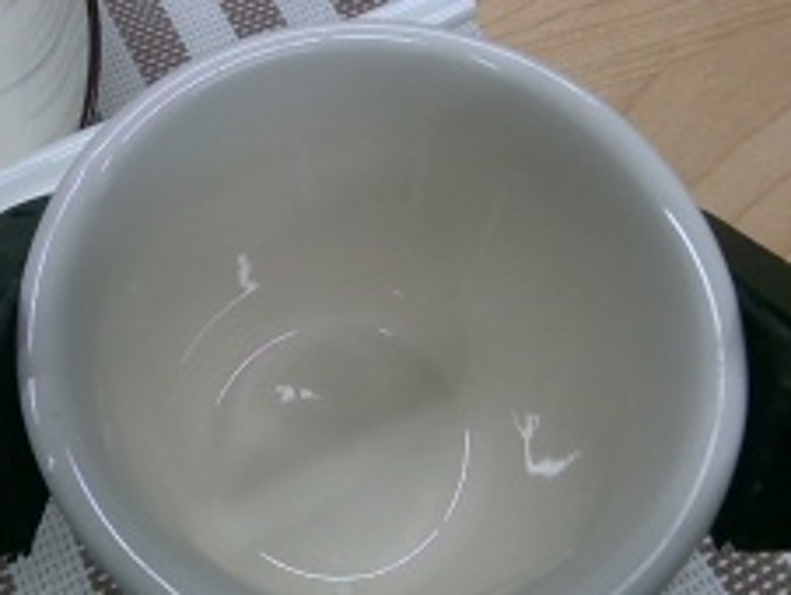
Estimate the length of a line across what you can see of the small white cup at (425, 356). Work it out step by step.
Actual span: about 7.3 cm
Edges: (22, 356), (743, 356)
Apparent span = 743 - 22 = 721 px
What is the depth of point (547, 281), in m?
0.097
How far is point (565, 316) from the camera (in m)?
0.095
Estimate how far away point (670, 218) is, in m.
0.082
